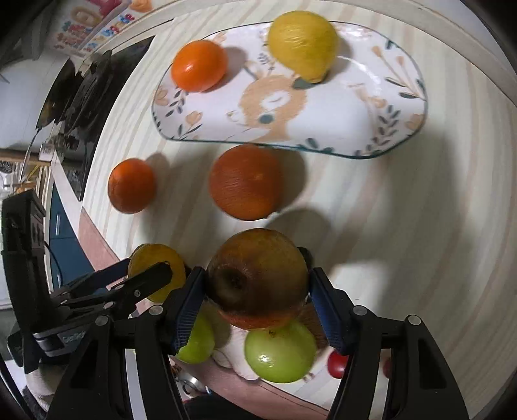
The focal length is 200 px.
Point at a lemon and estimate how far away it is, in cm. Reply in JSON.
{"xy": [146, 256], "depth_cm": 15.9}
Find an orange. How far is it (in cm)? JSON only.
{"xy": [246, 178], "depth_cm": 12.1}
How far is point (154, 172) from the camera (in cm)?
21.3
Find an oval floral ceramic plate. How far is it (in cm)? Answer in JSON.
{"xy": [368, 105], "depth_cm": 12.6}
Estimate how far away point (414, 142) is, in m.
0.119
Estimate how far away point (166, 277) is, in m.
0.142
